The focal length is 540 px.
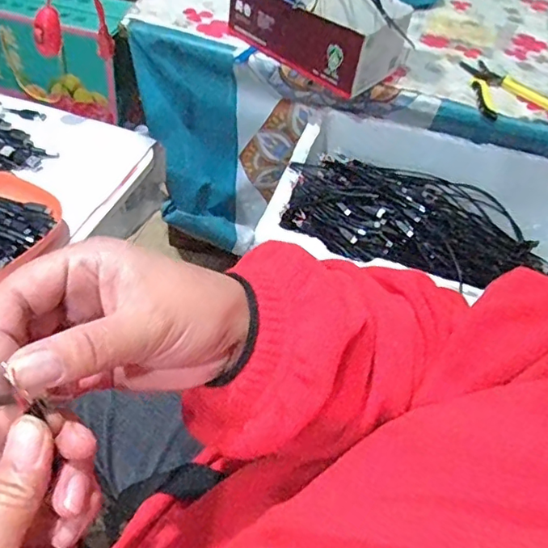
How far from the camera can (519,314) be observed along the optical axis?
1.072 ft

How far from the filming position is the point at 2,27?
3.210ft

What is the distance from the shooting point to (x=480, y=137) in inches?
32.27

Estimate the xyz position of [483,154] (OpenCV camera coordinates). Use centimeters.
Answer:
(32.1, -18.3, 84.1)

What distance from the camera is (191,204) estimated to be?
104.9 centimetres

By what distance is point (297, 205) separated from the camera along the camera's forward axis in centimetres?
71.6

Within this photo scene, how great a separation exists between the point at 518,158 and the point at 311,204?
343 mm

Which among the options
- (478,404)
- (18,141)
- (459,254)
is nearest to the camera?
(478,404)

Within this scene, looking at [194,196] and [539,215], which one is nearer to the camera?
[539,215]

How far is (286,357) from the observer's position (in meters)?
0.265

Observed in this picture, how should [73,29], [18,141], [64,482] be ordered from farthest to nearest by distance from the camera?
[73,29] → [18,141] → [64,482]

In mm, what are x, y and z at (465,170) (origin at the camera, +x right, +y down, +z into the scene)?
(305, -164, 870)

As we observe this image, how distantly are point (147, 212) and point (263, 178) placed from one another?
1.156 feet

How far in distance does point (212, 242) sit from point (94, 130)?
449 millimetres

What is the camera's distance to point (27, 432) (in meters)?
0.201

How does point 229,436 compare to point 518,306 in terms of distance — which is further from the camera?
point 518,306

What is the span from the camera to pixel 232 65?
827 millimetres

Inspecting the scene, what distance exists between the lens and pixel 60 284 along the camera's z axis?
0.758 feet

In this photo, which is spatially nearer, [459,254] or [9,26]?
[459,254]

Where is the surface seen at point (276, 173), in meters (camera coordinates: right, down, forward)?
(0.003, -0.186, 0.991)

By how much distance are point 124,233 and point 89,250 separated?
3.167ft

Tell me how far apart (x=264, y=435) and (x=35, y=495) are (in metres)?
0.116

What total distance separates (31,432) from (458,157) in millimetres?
796
